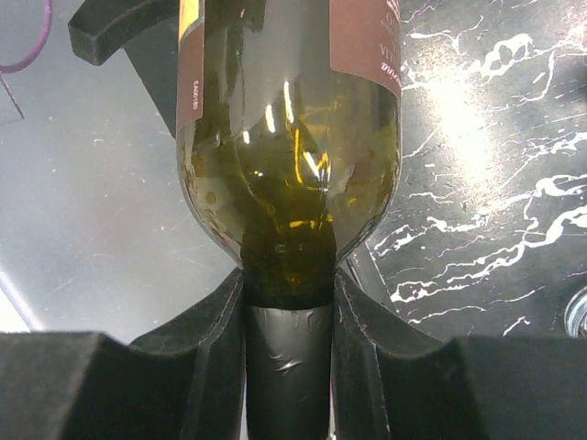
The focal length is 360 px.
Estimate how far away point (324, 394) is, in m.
0.11
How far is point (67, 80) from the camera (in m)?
0.41
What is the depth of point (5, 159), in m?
0.46
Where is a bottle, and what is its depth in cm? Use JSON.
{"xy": [288, 84], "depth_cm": 9.0}
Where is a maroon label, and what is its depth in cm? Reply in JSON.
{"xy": [190, 54], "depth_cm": 10.0}
